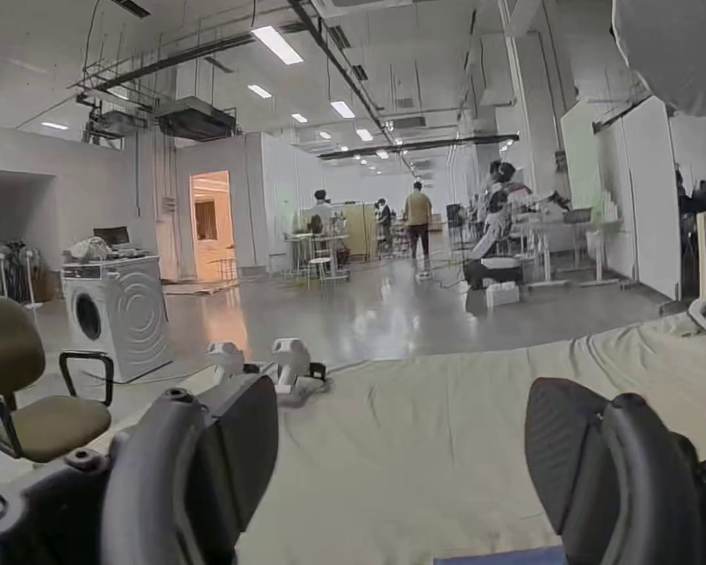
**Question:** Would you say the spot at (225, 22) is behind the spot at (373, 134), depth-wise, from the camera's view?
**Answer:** No

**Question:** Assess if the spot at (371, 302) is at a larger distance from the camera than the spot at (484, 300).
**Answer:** Yes

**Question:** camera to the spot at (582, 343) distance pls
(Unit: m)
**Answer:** Roughly 1.11 m

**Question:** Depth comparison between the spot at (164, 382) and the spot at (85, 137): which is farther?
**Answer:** The spot at (85, 137)

